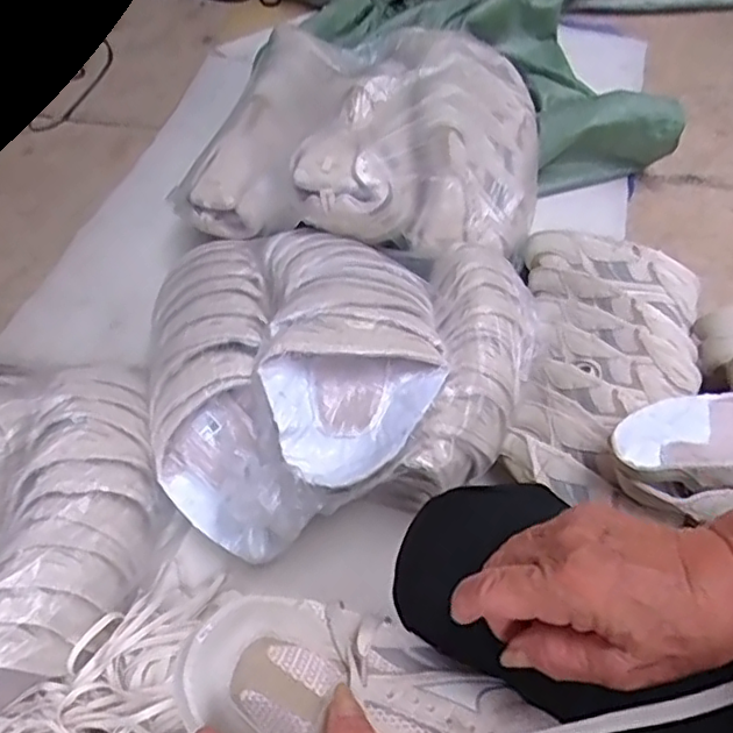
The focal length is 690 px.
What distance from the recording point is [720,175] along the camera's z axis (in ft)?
3.68

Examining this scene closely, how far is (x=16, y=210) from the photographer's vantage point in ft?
3.83

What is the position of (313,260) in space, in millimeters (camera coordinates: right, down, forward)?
(-62, -124, 808)

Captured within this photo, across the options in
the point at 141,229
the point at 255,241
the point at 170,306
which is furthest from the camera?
the point at 141,229

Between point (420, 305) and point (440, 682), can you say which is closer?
point (440, 682)

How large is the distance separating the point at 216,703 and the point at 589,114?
99.7 cm

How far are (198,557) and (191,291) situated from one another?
0.31 meters

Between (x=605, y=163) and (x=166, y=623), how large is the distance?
89.1 cm

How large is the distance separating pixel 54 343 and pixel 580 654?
944mm

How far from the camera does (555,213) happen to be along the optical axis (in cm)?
108.3

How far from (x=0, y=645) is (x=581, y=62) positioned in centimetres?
131.7

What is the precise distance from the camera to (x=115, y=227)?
1093mm

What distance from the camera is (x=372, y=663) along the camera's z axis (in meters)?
0.38

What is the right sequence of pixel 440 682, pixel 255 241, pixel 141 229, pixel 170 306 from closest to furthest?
pixel 440 682, pixel 170 306, pixel 255 241, pixel 141 229

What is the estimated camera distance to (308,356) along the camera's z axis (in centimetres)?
70.0

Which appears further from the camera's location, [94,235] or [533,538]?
[94,235]

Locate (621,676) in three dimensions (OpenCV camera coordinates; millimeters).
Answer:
(105, 127, 284)

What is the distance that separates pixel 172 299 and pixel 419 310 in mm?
301

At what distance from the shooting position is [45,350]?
103.5cm

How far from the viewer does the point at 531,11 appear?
4.096ft

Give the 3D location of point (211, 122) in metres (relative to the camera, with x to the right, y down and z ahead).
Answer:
(-0.264, -0.414, 1.179)

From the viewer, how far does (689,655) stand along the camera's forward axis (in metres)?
0.27
